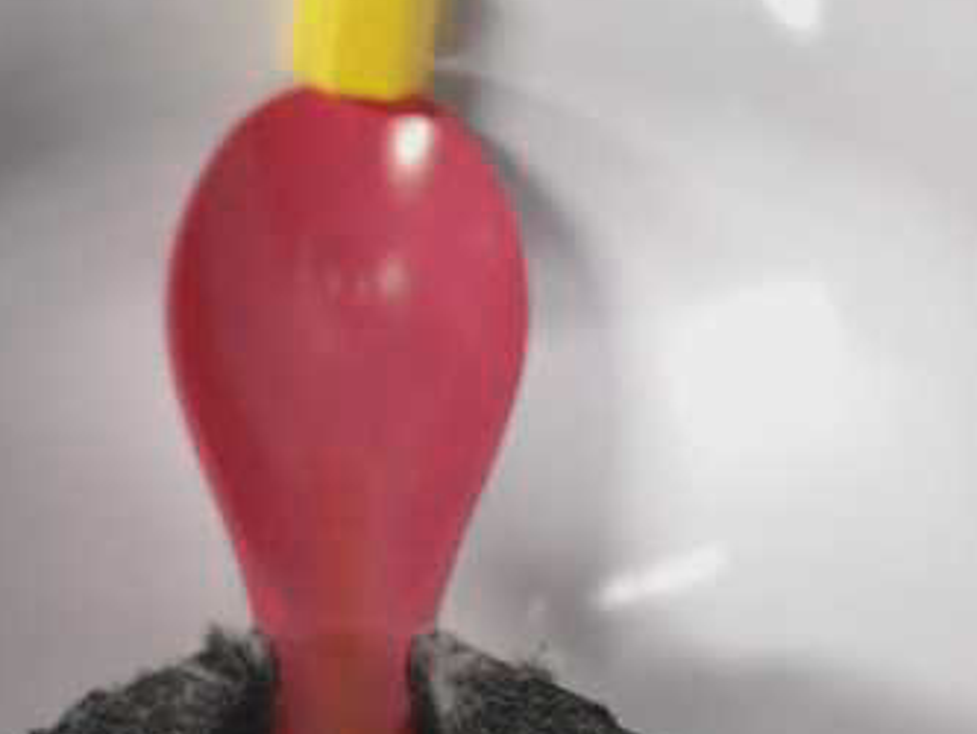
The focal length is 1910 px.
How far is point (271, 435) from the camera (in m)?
0.182
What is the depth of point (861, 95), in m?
0.205
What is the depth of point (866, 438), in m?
0.210
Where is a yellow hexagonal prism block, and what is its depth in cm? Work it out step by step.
Pixel: (368, 16)
Edges: (294, 5), (435, 33)
Span in pixels = √((435 − 294)² + (33 − 5)²) = 144 px
Real span ≈ 1.5 cm
Depth = focal length × real span ÷ span in pixels = 1910 × 1.5 ÷ 144 = 19.9 cm
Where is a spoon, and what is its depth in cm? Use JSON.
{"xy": [344, 321], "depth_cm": 18.6}
